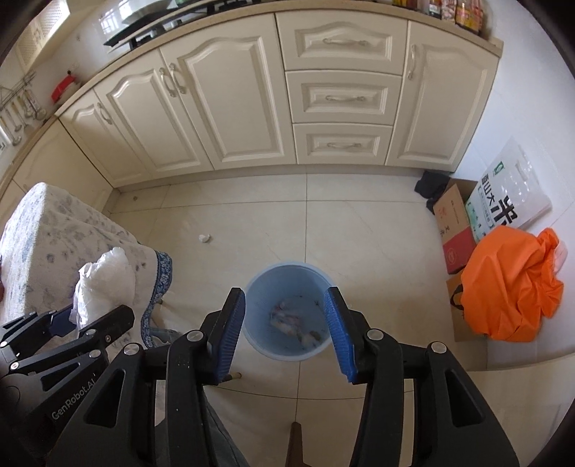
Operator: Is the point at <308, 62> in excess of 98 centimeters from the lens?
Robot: No
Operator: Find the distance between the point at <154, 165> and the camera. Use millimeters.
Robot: About 980 millimeters from the camera.
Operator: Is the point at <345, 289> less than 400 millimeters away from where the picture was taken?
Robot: No
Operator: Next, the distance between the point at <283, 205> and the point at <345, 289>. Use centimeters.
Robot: About 43.8 centimeters, straight-line.
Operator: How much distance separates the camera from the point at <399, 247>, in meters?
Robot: Looks like 0.788 meters.
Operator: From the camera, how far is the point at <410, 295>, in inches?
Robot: Roughly 27.2 inches from the viewpoint.
